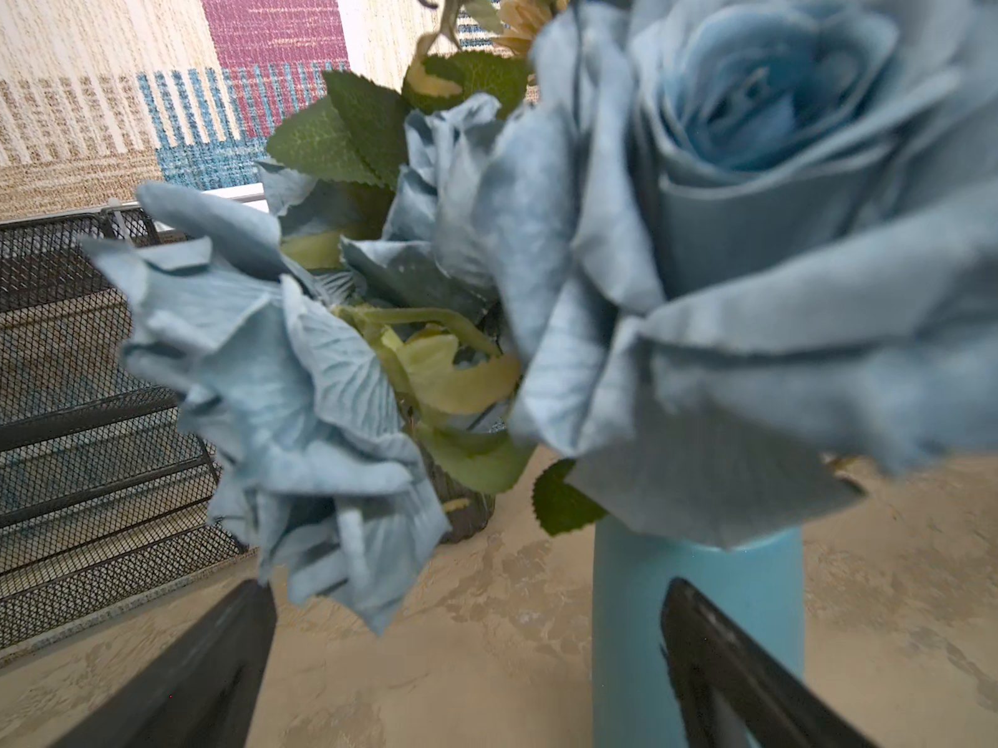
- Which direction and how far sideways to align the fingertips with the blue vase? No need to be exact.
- right 0.10 metres
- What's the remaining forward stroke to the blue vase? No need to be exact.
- 0.03 metres
